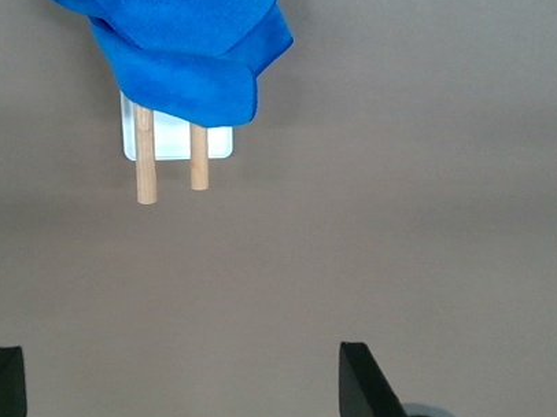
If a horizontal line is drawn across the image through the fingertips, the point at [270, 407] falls below it.
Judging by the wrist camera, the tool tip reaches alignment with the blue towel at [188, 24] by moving up.
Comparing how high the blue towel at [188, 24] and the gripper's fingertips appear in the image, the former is higher.
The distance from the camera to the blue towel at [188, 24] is 14.4 inches.
